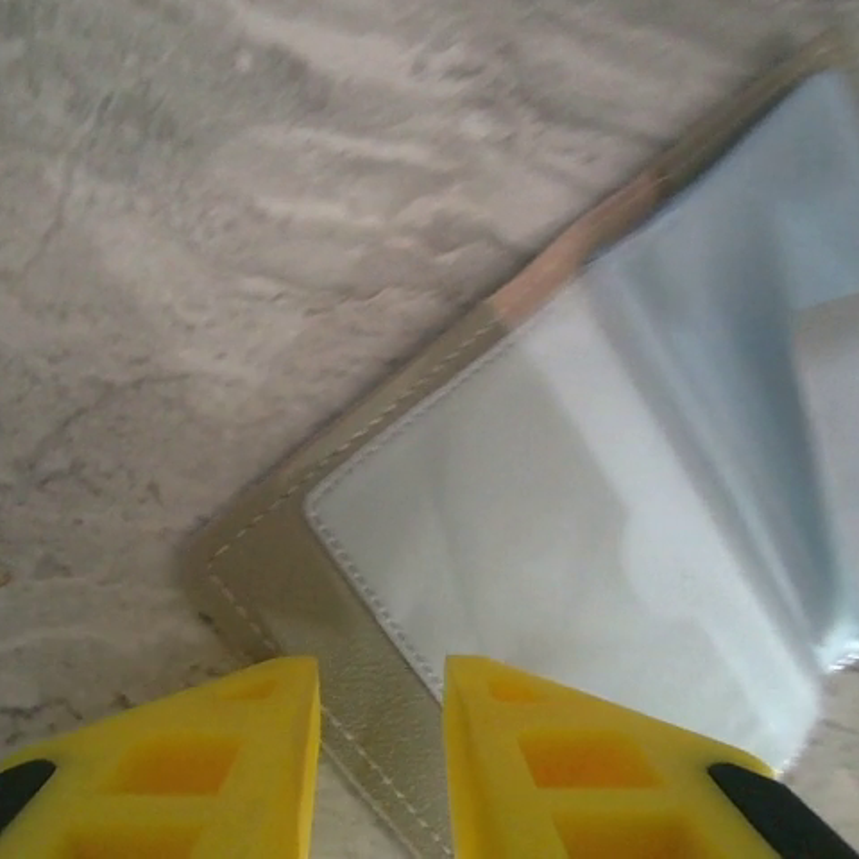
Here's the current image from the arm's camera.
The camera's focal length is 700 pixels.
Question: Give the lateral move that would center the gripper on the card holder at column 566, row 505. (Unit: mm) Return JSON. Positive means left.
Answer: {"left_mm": -31}

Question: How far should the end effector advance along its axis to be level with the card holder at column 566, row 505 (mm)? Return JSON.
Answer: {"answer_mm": 32}

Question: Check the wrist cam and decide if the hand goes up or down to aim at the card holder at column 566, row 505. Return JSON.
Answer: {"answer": "up"}

